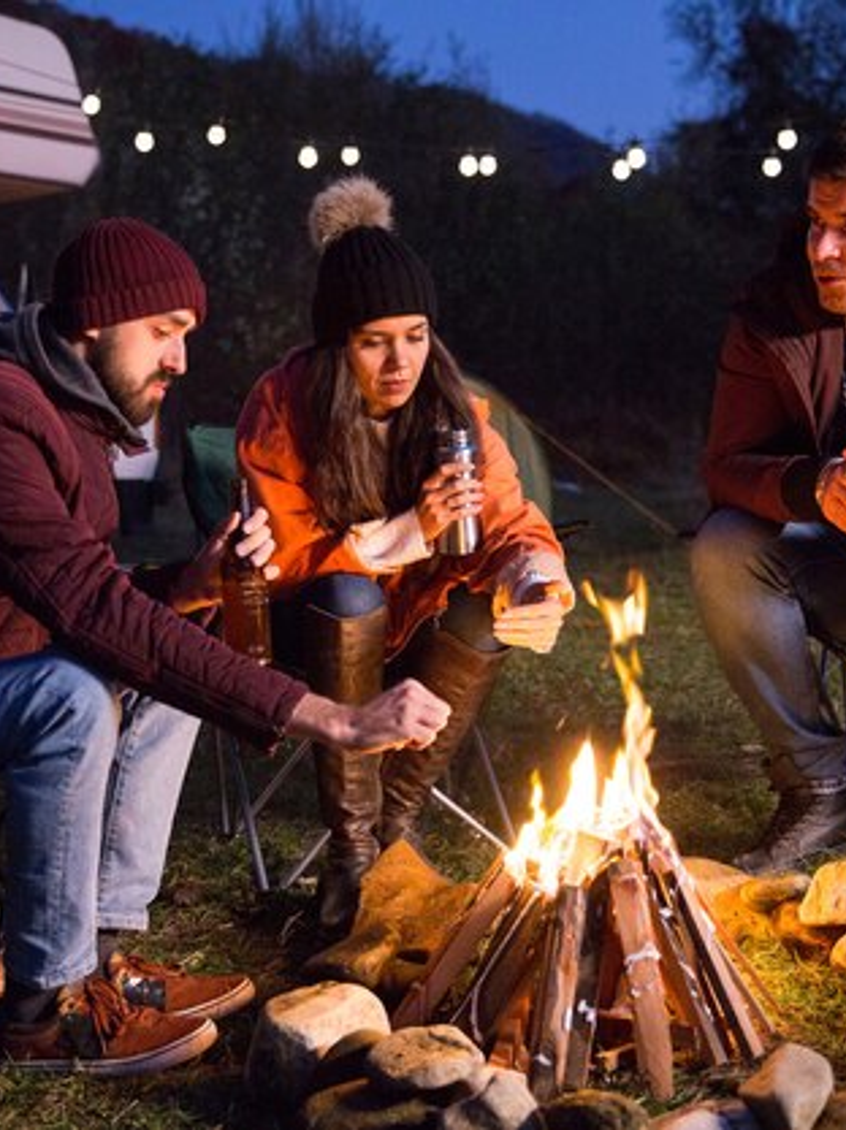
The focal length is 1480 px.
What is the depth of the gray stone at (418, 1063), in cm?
197.4
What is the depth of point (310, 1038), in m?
2.164
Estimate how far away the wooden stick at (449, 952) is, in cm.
233.2
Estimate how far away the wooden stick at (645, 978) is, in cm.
217.8
